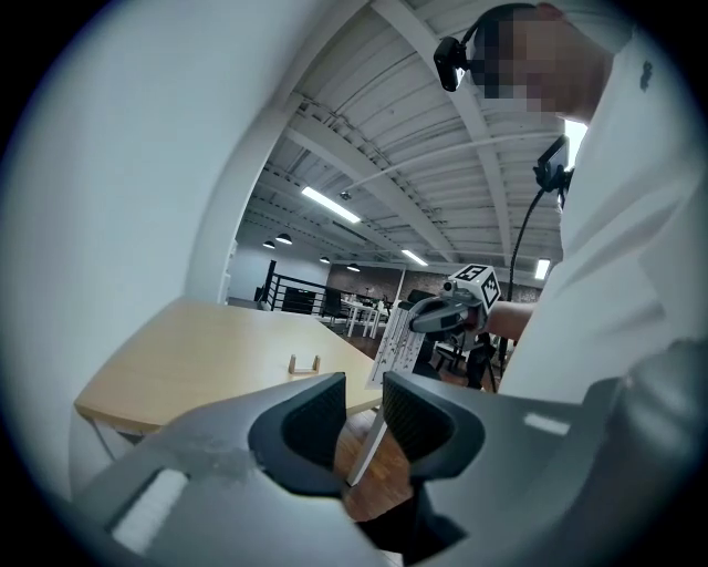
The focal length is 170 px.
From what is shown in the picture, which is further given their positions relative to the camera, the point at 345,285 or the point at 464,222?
the point at 345,285

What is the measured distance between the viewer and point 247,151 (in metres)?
1.068

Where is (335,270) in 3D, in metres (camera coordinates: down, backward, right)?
(-0.485, -5.211, -0.694)

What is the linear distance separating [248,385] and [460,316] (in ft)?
1.807

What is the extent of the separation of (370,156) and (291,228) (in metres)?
3.388

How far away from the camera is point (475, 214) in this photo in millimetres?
2754

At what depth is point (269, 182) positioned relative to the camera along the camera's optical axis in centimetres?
316.6

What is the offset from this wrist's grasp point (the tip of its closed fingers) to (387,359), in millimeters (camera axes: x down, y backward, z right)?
(62, -139, 39)

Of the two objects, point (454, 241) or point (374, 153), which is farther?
point (454, 241)

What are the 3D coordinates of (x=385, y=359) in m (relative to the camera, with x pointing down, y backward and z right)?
(0.115, -0.248, 0.043)

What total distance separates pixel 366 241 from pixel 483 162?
3.783 m

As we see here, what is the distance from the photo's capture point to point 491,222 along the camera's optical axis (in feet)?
8.960

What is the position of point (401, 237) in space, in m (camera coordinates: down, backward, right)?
(-1.412, -4.666, 1.251)

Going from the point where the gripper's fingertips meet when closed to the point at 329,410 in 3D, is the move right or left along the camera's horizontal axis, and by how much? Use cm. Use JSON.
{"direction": "left", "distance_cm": 2.4}

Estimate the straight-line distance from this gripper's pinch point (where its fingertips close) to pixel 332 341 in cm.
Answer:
91.7

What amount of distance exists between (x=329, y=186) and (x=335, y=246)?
227.8cm

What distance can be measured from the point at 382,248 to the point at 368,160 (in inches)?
118.69

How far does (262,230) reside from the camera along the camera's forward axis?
4.477 metres

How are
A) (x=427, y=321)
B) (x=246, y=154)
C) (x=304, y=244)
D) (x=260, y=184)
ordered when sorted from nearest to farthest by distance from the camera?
(x=427, y=321), (x=246, y=154), (x=260, y=184), (x=304, y=244)

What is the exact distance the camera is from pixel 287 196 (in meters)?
3.535

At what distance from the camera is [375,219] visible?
13.479ft

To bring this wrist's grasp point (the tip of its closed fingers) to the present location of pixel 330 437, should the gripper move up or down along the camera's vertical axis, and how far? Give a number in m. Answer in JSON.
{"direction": "down", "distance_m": 0.041}

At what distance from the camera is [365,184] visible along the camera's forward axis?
7.990ft

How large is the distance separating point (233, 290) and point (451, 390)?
555.3 centimetres

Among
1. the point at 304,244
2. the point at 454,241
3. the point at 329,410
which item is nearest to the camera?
the point at 329,410

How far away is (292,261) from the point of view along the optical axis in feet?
15.722

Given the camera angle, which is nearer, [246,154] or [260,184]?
[246,154]
